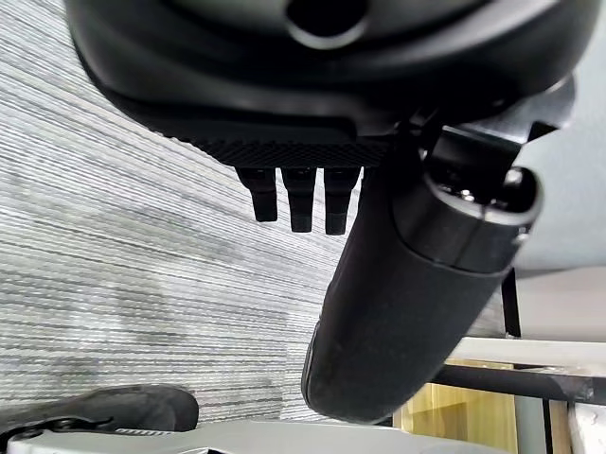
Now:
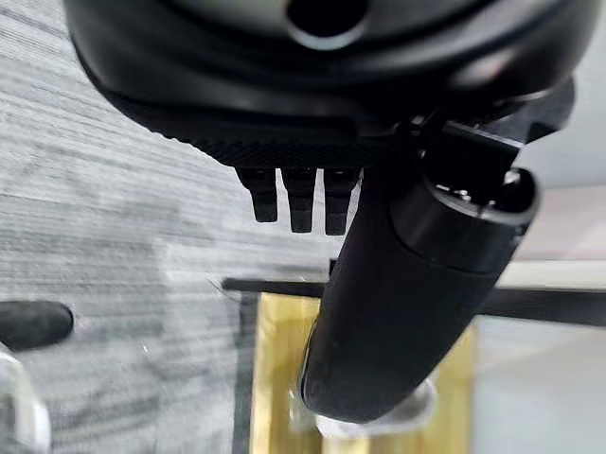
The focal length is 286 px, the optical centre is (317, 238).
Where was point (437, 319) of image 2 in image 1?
on the gripper
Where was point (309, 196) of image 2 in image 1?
on the gripper
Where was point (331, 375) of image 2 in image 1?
on the gripper
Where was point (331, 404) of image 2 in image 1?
on the gripper
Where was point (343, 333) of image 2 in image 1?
on the gripper
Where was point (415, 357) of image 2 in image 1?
on the gripper
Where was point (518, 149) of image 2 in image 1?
on the gripper
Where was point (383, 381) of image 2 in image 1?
on the gripper
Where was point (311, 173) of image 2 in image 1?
on the gripper
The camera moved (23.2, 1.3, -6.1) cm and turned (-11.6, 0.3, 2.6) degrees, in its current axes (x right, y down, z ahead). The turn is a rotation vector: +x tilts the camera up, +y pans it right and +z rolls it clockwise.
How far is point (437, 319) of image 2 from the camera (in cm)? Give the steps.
Match in image 1: it moves with the camera, so can't triangulate
Estimated depth ≈ 6.2 cm
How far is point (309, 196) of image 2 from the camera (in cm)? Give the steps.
Match in image 1: it moves with the camera, so can't triangulate
Estimated depth ≈ 16.9 cm
